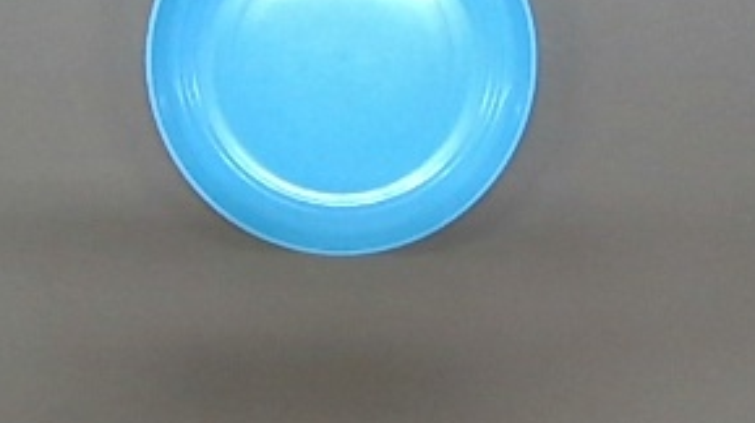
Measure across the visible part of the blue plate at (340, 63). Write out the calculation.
Physical span ≈ 19.9 cm
Edges: (144, 60), (536, 60)
Span in the image = 536 − 144 = 392 px
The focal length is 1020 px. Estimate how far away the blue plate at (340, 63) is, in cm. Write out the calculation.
Distance from the camera = focal length × physical span / span in the image = 1020 × 19.9 / 392 = 51.8 cm
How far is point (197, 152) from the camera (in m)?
0.53
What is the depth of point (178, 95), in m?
0.52
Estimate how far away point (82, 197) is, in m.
0.55
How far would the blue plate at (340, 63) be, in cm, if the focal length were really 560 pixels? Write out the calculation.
Distance from the camera = focal length × physical span / span in the image = 560 × 19.9 / 392 = 28.4 cm
